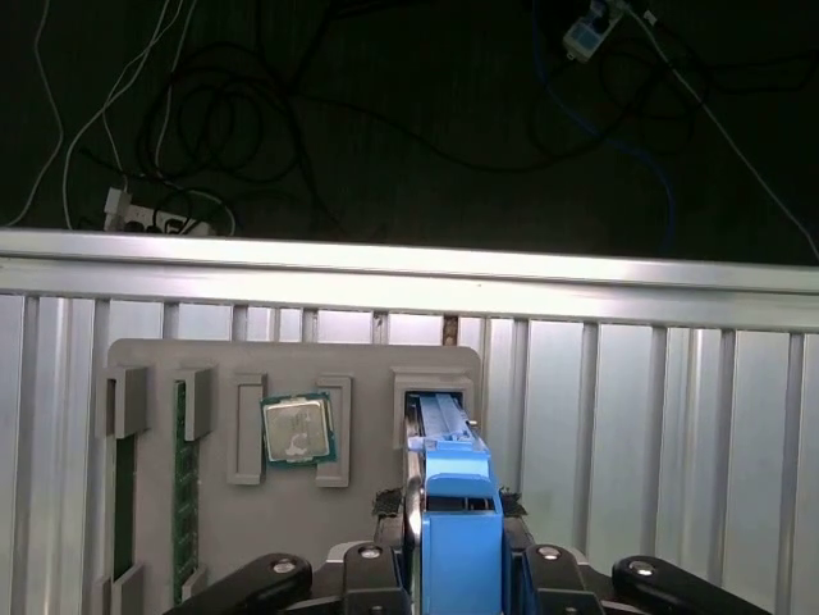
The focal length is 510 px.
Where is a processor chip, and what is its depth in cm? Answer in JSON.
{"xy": [297, 429], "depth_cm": 26.5}
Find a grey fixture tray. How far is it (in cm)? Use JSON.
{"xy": [155, 365], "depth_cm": 27.3}
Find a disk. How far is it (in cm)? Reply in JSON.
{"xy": [457, 492], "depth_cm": 13.2}
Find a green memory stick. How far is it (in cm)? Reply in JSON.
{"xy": [186, 475], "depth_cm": 26.7}
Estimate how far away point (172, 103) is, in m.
1.088
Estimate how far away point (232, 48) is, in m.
1.081
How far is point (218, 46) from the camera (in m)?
1.082
